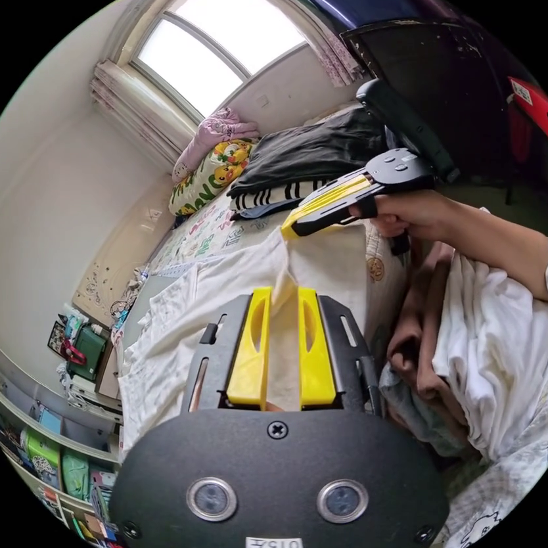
Question: Tell me whether pixel (172,223) is closer to the camera than pixel (169,269).
Answer: No.

Question: Do you think pixel (187,239) or pixel (167,163) is closer to the camera?
Answer: pixel (187,239)

Question: Of pixel (150,363) and pixel (365,130), which sits deeper in the scene?
Answer: pixel (150,363)

Question: I want to know how far pixel (168,218) is from the camera. Answer in centimetres. Digits only.
Answer: 268.0

Question: How far from pixel (168,218) is pixel (187,239), in centimetres? Digits only.
Answer: 200.9

